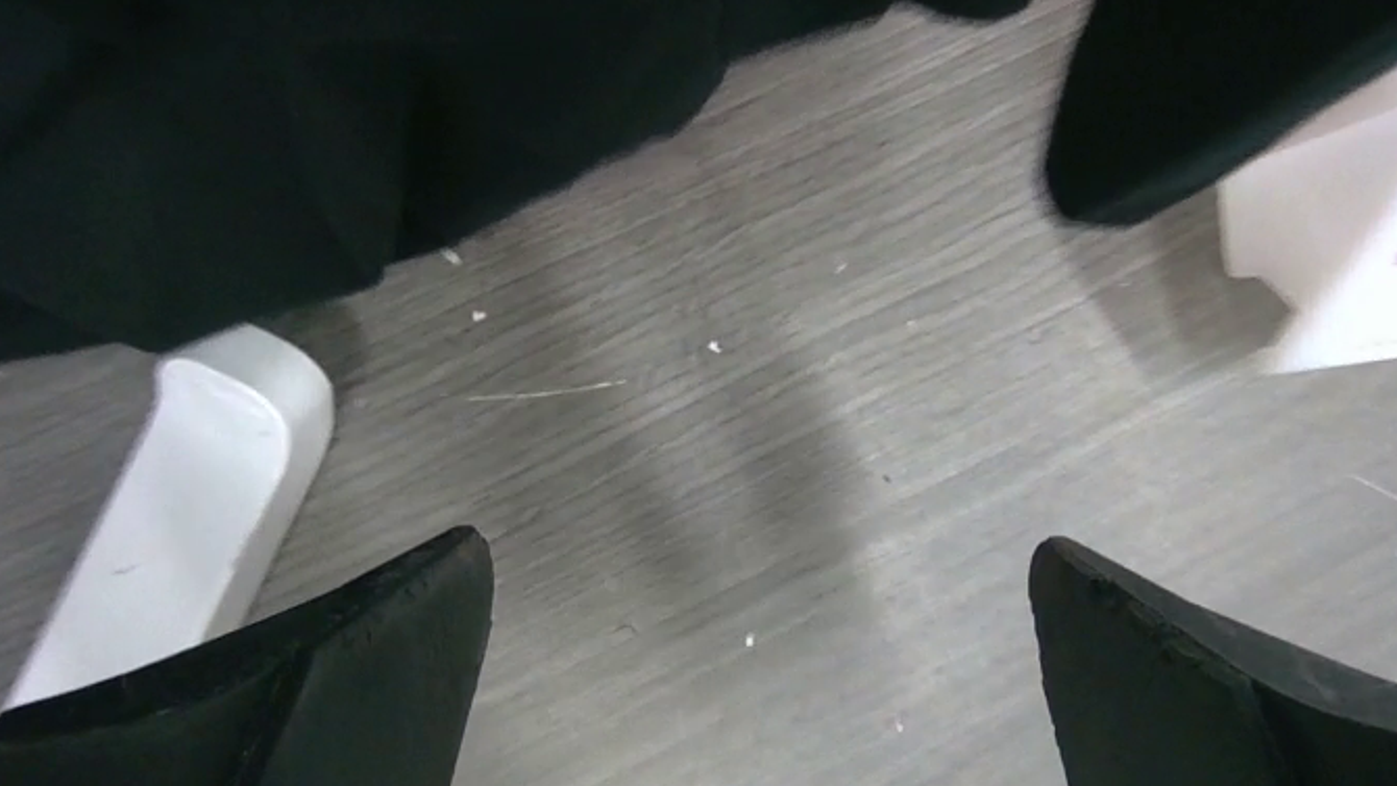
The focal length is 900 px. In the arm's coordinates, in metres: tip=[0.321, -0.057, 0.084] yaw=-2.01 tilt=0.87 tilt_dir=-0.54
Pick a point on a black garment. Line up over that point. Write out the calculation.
Black garment: at (211, 119)
Spot straight below the gripper: (726, 513)
Offset right in the picture ~ -0.096 m
Offset up in the picture ~ 0.077 m
Picture right, in the arm's axes = (cos(yaw), sin(yaw)) = (cos(-2.01), sin(-2.01)) = (-0.425, -0.905)
Picture up, in the arm's axes = (-sin(yaw), cos(yaw)) = (0.905, -0.425)
Move = offset right * picture right + offset up * picture up = -0.096 * (-0.425, -0.905) + 0.077 * (0.905, -0.425) = (0.110, 0.054) m
Target = tip + move = (0.321, -0.057) + (0.110, 0.054) = (0.431, -0.003) m
Distance to move = sqrt(0.110**2 + 0.054**2) = 0.123 m
Lined up before the move (within 0.02 m)? 0.123 >= 0.02, so no
